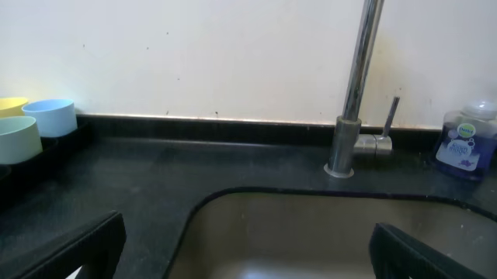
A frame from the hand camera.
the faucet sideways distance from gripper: Right: 0.15 m
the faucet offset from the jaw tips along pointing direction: 0.30 m
